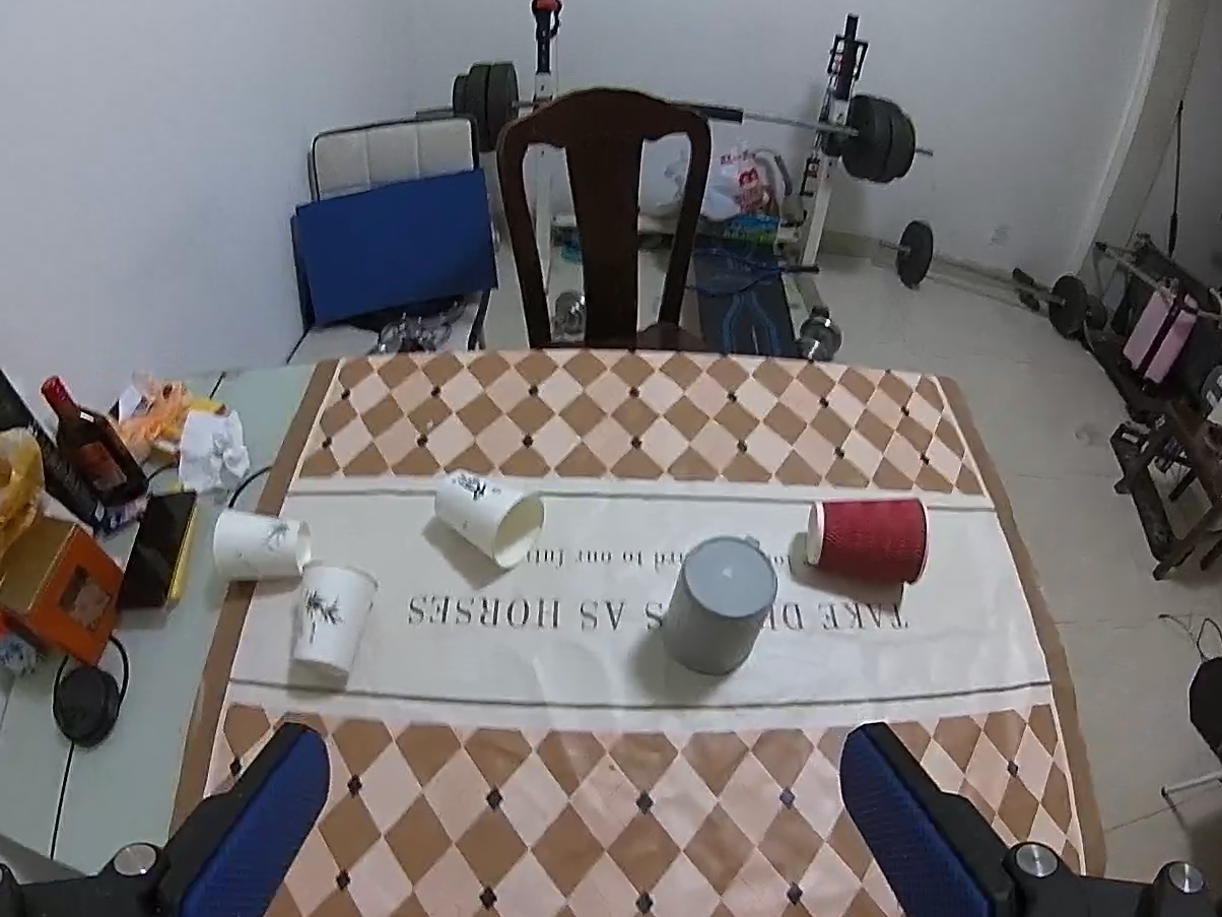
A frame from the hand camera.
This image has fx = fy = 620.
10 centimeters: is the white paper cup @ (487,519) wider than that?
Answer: No
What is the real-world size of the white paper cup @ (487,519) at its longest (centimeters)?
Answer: Roughly 10.3 centimeters
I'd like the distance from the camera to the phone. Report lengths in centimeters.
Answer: Roughly 58.2 centimeters
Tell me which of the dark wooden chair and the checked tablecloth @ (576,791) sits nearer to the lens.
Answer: The checked tablecloth
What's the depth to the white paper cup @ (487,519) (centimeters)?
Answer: Roughly 55.3 centimeters
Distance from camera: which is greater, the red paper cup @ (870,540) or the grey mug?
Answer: The red paper cup
